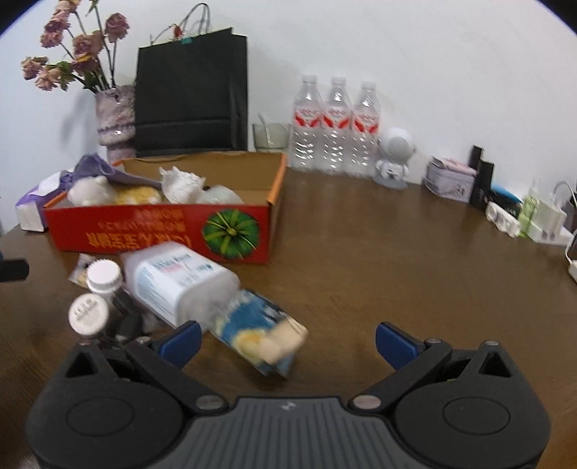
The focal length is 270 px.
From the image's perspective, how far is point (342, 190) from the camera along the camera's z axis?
49.5 cm

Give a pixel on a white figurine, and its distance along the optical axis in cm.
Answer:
(395, 155), 51.2 cm

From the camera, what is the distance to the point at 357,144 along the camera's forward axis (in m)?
0.530

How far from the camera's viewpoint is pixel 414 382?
0.063 metres

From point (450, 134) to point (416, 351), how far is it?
2.094 ft

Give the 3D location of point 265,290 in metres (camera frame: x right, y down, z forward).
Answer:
(-0.022, 0.029, 0.253)

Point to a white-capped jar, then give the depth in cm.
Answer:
(103, 276), 22.2 cm

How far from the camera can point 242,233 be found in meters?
0.262

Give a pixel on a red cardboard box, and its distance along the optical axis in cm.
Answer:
(162,231), 26.2 cm

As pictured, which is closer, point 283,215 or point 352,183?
point 283,215

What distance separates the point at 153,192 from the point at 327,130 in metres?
0.376

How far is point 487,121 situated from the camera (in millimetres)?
463

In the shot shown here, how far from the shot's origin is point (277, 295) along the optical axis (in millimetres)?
248

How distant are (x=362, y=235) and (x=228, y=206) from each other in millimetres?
190

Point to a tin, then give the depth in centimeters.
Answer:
[449,180], 50.5 centimeters

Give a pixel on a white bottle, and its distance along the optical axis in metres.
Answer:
(180,285), 0.177 metres

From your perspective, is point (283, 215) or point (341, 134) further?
point (341, 134)

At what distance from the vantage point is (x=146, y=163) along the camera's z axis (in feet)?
1.426

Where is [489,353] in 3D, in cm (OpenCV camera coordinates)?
(7.0, 3.2, 7.0)

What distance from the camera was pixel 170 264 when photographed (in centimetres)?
19.9

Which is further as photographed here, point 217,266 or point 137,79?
point 137,79

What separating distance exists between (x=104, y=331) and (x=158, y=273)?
70 mm

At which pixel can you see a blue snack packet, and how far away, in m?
[260, 336], 0.178 m
